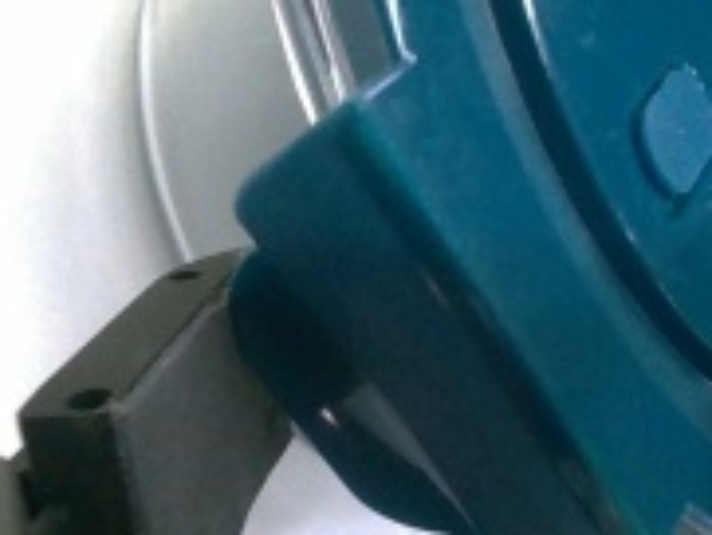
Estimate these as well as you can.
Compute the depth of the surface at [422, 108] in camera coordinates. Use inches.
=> Estimated at 2.6 inches.
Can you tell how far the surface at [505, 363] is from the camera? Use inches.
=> The camera is 2.9 inches from the surface at [505, 363].
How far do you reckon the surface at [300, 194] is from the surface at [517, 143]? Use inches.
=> They're about 0.7 inches apart.
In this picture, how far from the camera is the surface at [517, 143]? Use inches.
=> 2.9 inches.
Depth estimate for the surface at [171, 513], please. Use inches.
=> Around 3.1 inches.
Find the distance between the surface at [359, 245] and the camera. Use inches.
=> Close to 2.7 inches.
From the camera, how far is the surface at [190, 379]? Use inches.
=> Approximately 3.3 inches.
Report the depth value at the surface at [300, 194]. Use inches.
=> 2.8 inches or so.
